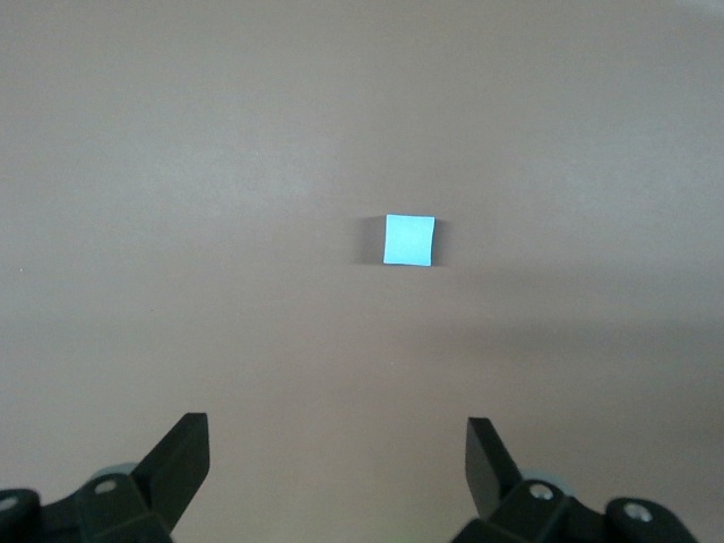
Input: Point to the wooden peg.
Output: I don't see a wooden peg.
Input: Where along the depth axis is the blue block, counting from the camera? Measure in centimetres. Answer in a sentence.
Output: The blue block has a depth from the camera of 54.9 centimetres.
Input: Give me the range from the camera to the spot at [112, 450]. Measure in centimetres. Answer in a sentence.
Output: Measured from the camera, the spot at [112, 450] is 65.9 centimetres away.
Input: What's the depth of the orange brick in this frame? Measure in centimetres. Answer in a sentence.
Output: I can't spot any orange brick.
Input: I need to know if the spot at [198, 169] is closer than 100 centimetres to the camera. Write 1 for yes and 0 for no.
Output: 1
